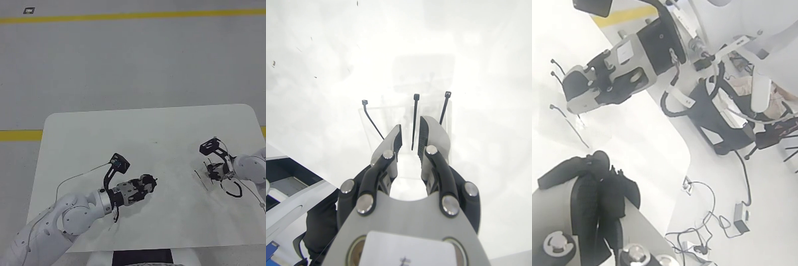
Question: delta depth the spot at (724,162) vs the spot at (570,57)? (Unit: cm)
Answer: approximately 239.5 cm

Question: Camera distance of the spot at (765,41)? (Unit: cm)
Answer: approximately 33.9 cm

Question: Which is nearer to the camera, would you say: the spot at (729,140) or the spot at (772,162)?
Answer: the spot at (729,140)

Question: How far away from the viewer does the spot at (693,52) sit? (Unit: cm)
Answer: approximately 33.7 cm

